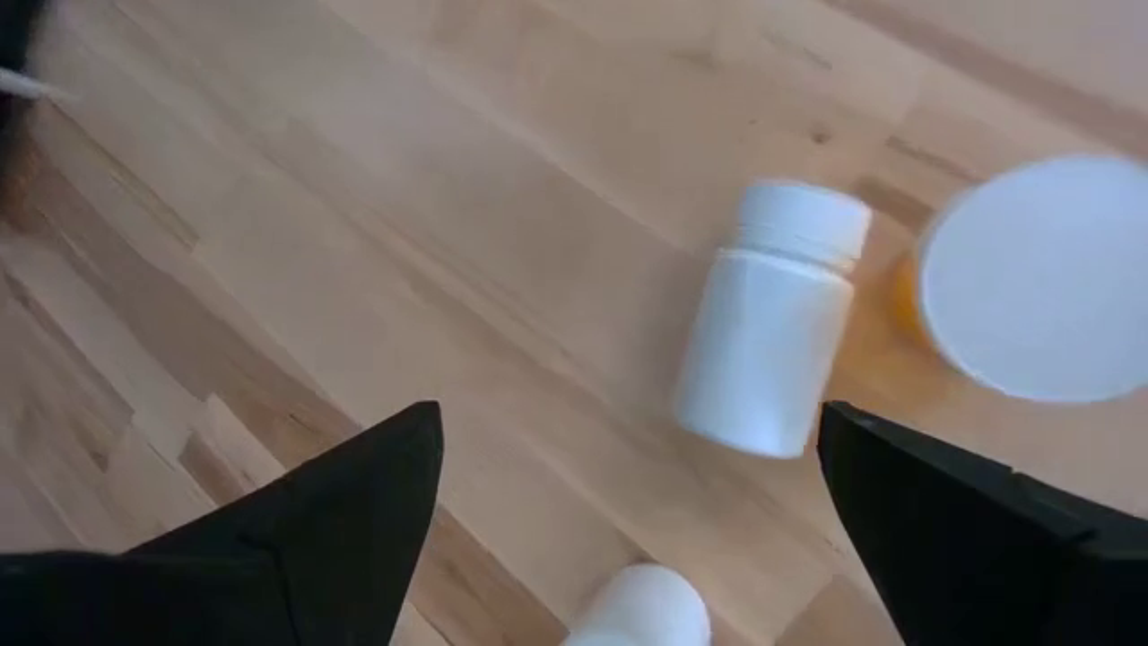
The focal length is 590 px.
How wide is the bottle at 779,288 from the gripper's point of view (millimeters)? 37 millimeters.
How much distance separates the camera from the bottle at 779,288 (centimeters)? 14.9 centimeters.
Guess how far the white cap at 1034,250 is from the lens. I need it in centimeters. 10.5 centimeters.
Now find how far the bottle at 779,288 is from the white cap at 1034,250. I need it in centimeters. 5.4 centimeters.
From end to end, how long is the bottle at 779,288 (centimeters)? 7.0 centimeters.
